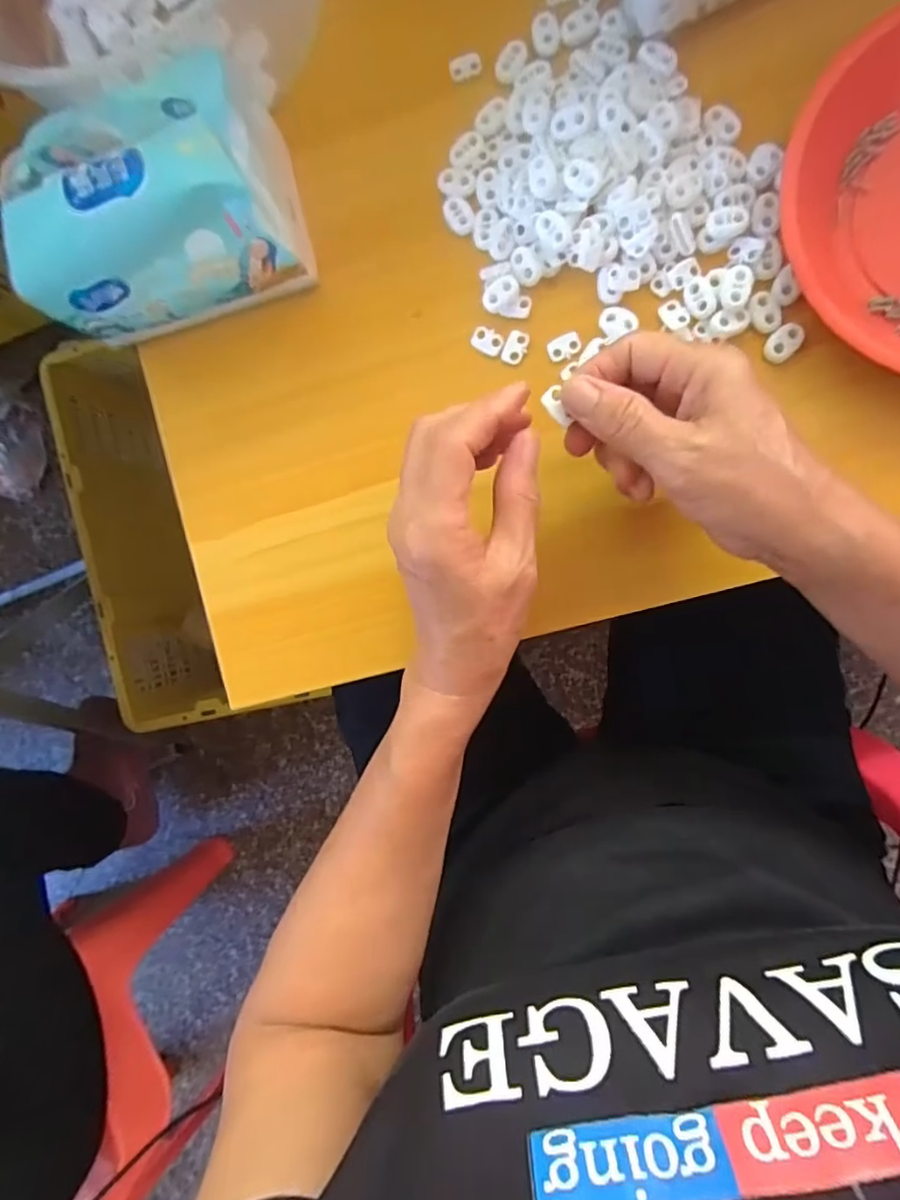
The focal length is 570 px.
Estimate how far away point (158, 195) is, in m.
0.270
